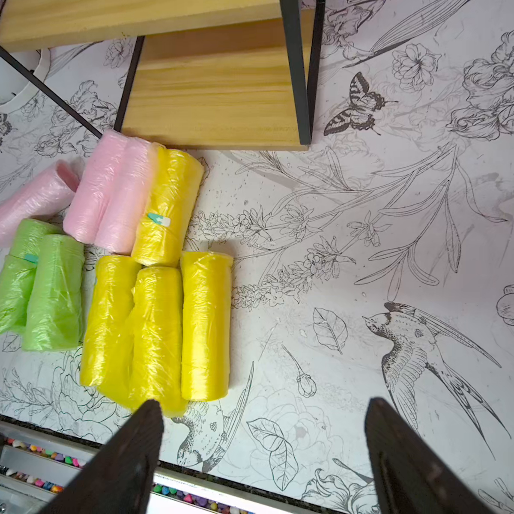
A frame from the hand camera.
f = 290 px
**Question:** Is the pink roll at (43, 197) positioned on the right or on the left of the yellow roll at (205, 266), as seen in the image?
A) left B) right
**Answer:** A

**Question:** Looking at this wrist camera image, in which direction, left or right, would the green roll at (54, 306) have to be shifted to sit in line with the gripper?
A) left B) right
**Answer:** B

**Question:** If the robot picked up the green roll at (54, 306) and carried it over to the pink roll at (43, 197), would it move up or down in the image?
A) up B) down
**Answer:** A

